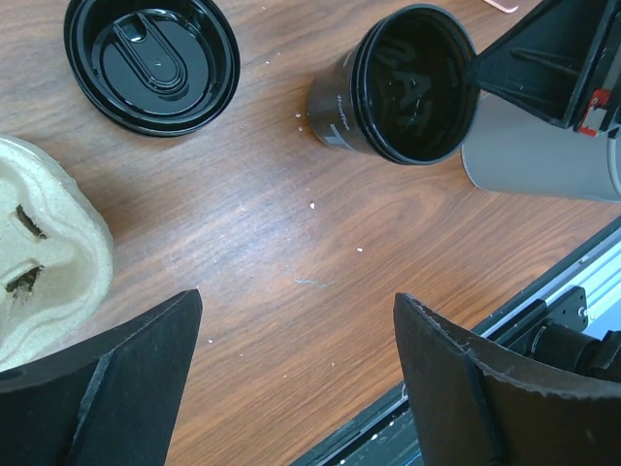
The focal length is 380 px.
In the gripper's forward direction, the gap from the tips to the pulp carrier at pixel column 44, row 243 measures 59 mm.
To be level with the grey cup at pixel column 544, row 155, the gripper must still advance 178 mm.
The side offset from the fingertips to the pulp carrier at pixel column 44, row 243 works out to 146 mm to the left.
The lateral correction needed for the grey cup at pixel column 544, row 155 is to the right.
